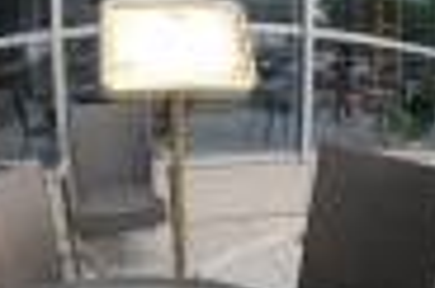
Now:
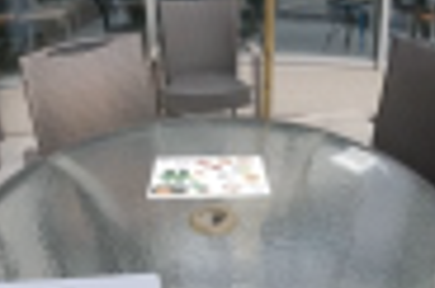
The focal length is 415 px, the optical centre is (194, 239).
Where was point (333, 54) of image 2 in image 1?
[253, 149]
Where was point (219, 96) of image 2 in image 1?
[133, 214]
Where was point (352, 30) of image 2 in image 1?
[272, 118]
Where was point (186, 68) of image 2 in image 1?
[99, 181]
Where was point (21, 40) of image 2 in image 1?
out of view
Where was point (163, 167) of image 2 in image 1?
out of view
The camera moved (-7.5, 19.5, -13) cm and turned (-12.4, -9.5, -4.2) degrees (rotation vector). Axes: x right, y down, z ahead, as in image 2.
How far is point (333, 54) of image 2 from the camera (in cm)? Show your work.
Match in image 1: (253, 149)
Lens distortion: too large to triangulate
Depth ≈ 304.3 cm
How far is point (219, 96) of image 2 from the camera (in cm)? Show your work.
Match in image 1: (133, 214)
Lens distortion: too large to triangulate
Depth ≈ 229.8 cm
